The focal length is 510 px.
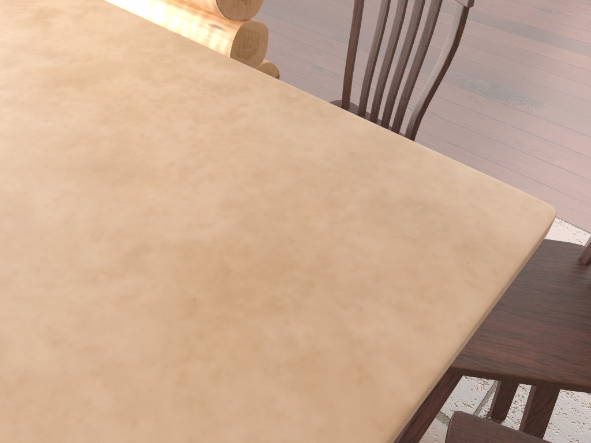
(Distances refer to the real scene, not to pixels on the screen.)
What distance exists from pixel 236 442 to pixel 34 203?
19.3 inches

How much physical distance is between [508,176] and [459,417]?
2.06 metres

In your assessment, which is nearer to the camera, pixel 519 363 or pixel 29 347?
pixel 29 347

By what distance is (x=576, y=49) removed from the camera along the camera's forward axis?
3703 millimetres

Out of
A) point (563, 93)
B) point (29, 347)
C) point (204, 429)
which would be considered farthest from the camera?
point (563, 93)

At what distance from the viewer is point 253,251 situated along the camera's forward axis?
70 cm

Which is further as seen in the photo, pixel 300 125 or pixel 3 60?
pixel 3 60

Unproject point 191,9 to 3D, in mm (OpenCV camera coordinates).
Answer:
(-654, -1339, 3230)

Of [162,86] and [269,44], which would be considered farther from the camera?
[269,44]

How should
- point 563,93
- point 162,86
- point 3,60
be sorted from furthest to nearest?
point 563,93 → point 3,60 → point 162,86

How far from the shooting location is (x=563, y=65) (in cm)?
354

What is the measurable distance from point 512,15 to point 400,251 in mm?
4136

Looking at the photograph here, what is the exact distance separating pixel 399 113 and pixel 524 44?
281 cm

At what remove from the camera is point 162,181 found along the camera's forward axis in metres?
0.81

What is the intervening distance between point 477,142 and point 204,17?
71.4 inches

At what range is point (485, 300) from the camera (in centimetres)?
64

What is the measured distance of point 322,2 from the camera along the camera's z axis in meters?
4.35

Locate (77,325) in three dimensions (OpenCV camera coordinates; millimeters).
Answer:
(-264, 126, 620)

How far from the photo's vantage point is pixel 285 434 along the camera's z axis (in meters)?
0.52

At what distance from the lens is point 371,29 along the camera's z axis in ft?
13.0

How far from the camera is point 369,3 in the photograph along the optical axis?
4.31 metres

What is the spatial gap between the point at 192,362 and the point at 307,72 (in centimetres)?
317

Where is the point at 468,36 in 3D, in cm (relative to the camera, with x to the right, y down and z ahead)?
(131, -140, 387)
